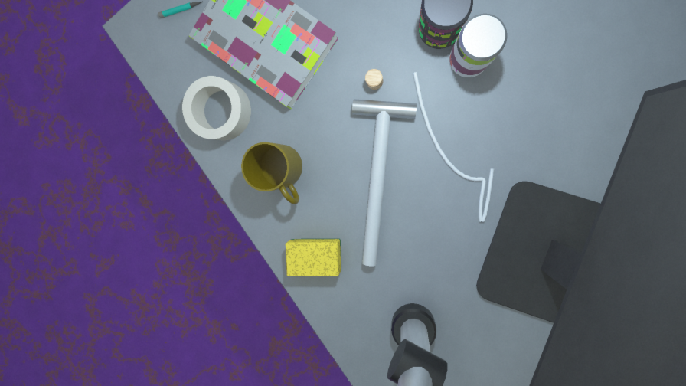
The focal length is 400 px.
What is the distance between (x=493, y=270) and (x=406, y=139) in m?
0.277

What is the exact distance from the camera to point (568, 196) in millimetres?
670

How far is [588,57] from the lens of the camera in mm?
659

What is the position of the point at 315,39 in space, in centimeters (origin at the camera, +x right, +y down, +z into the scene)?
(-4.8, -26.5, 68.8)

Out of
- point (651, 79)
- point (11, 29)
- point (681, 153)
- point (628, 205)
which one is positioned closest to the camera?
point (681, 153)

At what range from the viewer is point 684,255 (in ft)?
1.208

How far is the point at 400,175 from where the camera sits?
71.7 centimetres

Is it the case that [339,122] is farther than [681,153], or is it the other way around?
[339,122]

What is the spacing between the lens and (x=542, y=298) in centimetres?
68.9

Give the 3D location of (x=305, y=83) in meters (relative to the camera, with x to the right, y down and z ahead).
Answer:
(-0.067, -0.198, 0.723)

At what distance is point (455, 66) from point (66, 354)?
182.4 cm

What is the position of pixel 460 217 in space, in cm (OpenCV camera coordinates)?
(20.9, 4.4, 70.8)

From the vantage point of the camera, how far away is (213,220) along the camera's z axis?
57.93 inches

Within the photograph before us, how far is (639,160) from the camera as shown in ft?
1.594

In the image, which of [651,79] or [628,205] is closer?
[628,205]

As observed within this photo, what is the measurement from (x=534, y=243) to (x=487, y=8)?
409 millimetres

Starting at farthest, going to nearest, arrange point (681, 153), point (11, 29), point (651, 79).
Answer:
point (11, 29)
point (651, 79)
point (681, 153)

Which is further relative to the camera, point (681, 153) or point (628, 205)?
point (628, 205)

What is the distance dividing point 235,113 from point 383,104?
10.28 inches

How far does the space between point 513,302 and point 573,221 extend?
0.171m

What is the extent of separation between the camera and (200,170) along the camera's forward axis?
1464mm

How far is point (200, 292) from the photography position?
1.501 metres

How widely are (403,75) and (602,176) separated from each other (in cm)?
37.6
